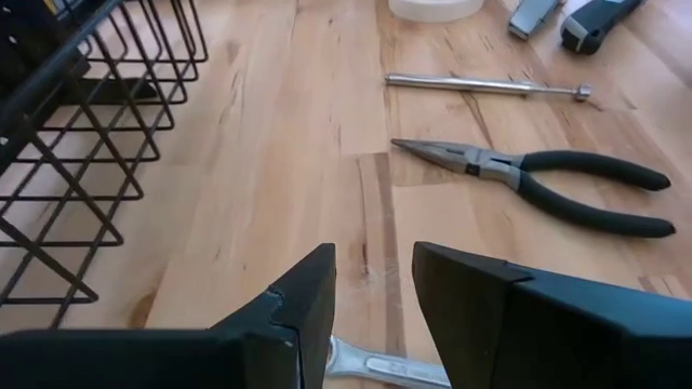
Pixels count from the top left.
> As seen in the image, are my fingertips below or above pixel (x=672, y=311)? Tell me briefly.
The fingertips appear above pixel (x=672, y=311) in the image.
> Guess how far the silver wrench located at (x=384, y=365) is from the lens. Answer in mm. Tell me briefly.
It's about 148 mm away.
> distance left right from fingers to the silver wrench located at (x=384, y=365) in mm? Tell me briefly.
It's 5 mm right.
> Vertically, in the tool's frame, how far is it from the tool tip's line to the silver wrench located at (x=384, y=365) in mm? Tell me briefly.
62 mm down in the wrist view.
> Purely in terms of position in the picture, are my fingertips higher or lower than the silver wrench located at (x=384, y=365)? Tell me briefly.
In the picture, the fingertips appear higher than the silver wrench located at (x=384, y=365).
